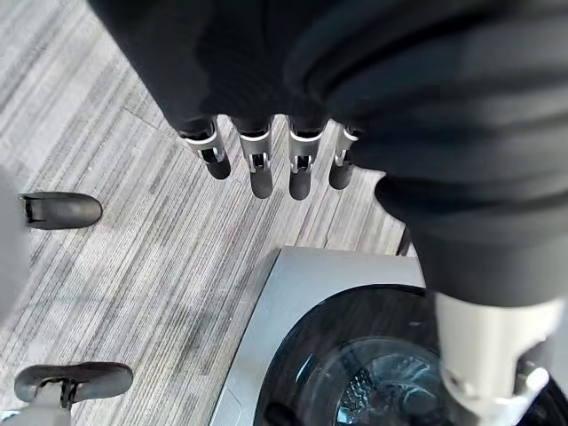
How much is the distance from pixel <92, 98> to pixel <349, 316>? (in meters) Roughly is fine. 0.58 meters
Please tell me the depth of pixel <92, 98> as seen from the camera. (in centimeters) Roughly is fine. 49 centimeters
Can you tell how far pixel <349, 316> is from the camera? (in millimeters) 454 millimeters
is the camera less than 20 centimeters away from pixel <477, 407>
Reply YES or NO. YES
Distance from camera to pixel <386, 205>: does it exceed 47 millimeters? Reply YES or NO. YES
